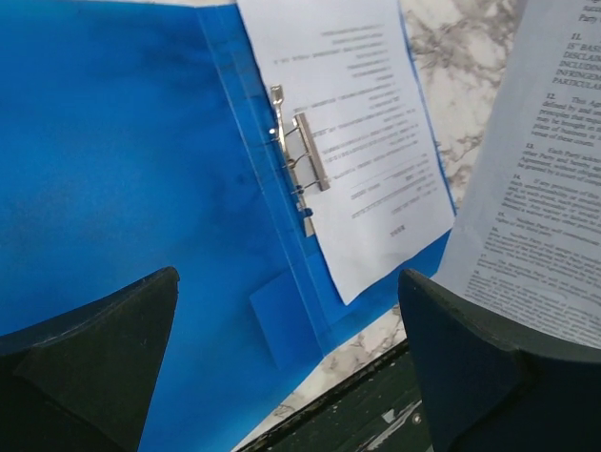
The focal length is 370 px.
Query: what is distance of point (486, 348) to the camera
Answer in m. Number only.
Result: 0.077
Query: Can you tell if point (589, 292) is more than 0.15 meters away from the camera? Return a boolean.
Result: True
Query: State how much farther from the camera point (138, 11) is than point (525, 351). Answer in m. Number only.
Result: 0.196
